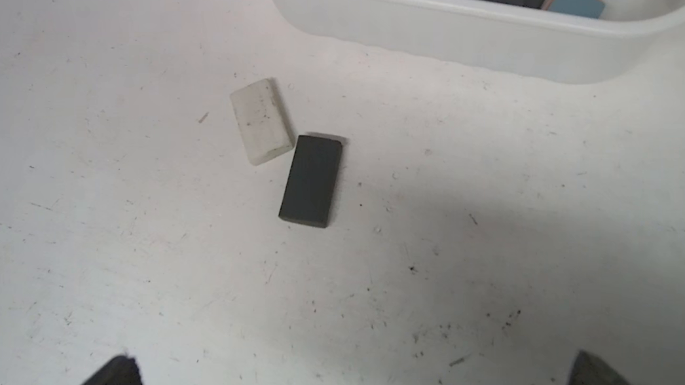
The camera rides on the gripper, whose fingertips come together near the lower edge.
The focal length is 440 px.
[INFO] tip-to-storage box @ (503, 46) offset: right by 7.7 centimetres, up by 2.1 centimetres, forward by 16.0 centimetres
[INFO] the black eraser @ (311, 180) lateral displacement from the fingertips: left by 2.2 centimetres
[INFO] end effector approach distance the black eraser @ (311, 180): 13.7 centimetres
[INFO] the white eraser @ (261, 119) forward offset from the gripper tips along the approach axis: 16.8 centimetres
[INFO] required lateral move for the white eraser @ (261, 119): left
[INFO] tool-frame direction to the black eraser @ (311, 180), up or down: down
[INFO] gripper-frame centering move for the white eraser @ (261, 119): left by 5.3 centimetres, down by 2.2 centimetres
